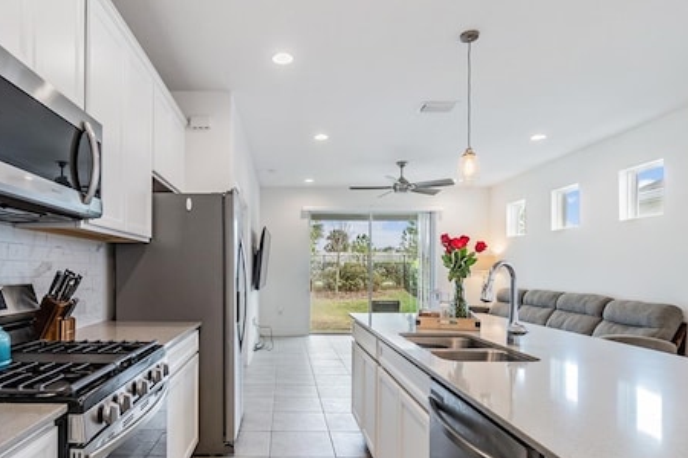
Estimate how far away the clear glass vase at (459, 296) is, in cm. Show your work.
Endpoints: (454, 278), (461, 318)
Actual size ≈ 24.3 cm
Size in pixels = √((461 - 454)² + (318 - 278)²) = 41 px
Focal length ≈ 440 px
Depth = focal length × actual size / size in pixels = 440 × 24.3 / 41 = 260.8 cm
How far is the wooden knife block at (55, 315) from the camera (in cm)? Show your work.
Endpoints: (50, 297), (50, 340)
Actual size ≈ 19.9 cm
Size in pixels = 340 - 297 = 43 px
Depth = focal length × actual size / size in pixels = 440 × 19.9 / 43 = 203.6 cm
